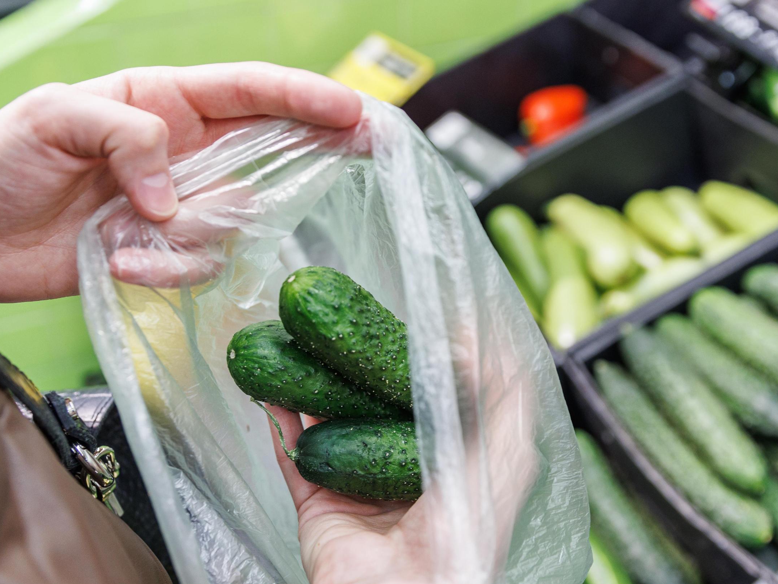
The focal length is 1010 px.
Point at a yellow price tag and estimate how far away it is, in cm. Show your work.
Pixel: (384, 69)
Edges: (335, 65), (434, 71)
Apparent size = √((434 - 335)² + (71 - 65)²) = 99 px
Real size ≈ 10.4 cm
Depth = focal length · real size / apparent size = 1010 · 10.4 / 99 = 106.1 cm
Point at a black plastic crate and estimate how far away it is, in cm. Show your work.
Pixel: (539, 69)
Edges: (402, 106), (655, 50)
Apparent size = √((655 - 402)² + (106 - 50)²) = 259 px
Real size ≈ 29.3 cm
Depth = focal length · real size / apparent size = 1010 · 29.3 / 259 = 114.3 cm
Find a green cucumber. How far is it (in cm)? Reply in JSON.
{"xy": [636, 541], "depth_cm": 80.1}
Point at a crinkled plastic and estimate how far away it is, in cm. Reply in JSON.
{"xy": [451, 365], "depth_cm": 53.1}
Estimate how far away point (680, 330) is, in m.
0.865
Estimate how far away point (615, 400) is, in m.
0.845
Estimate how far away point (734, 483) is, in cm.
78.4
